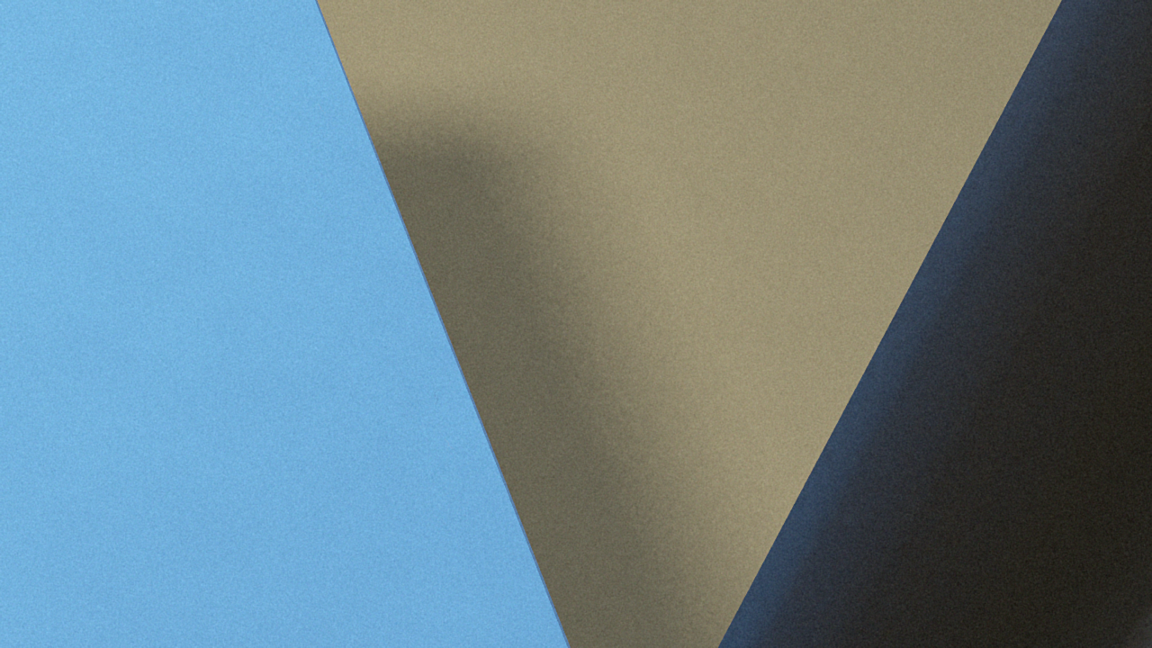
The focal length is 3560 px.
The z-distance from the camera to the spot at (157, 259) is 1.3 m.
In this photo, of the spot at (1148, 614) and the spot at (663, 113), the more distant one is the spot at (663, 113).
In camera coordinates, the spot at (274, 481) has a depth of 1.2 m.
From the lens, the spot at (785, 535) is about 0.6 m away.
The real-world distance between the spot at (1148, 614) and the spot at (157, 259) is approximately 0.8 m.
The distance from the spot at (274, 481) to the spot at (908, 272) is 1.3 m.
